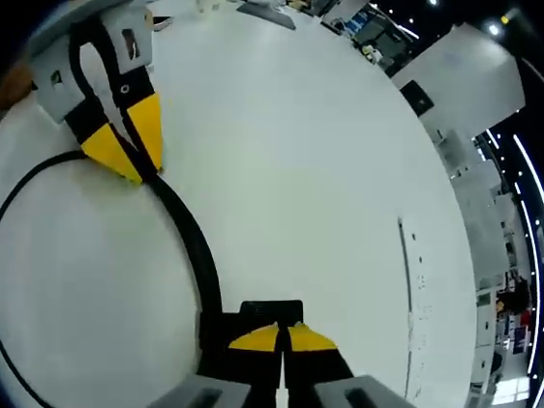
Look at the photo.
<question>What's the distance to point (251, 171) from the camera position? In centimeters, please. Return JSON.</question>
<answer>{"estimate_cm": 15.7}</answer>
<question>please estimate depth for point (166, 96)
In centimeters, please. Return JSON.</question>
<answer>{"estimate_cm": 15.4}</answer>
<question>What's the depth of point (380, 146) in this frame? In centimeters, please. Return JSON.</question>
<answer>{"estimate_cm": 29.6}</answer>
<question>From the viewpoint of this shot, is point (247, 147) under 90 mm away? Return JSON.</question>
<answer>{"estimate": false}</answer>
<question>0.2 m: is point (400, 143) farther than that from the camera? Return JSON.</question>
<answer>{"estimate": true}</answer>
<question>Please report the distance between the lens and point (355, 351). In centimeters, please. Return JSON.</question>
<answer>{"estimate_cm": 12.7}</answer>
